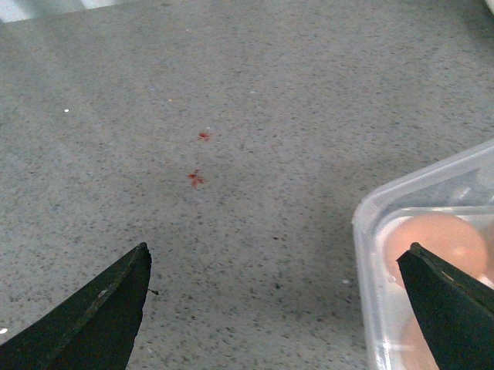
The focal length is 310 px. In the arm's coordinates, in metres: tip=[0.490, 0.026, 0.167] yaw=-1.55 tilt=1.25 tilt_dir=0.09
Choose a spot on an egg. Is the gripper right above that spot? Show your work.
Egg: at (444, 234)
Going straight down, the gripper lands at: (296, 343)
Gap right in the image ≈ 0.074 m
Gap up in the image ≈ 0.025 m
Image right, in the arm's axes = (cos(yaw), sin(yaw)) = (cos(-1.55), sin(-1.55)) = (0.021, -1.000)
Image up, in the arm's axes = (-sin(yaw), cos(yaw)) = (1.000, 0.021)
Move = gap right × image right + gap up × image up = 0.074 × (0.021, -1.000) + 0.025 × (1.000, 0.021) = (0.027, -0.073) m
New position = tip + move = (0.490, 0.026) + (0.027, -0.073) = (0.517, -0.047) m
Length of the move = √(0.027² + (-0.073)²) = 0.078 m
Lined up (within 0.02 m)? 0.078 ≥ 0.02, so no
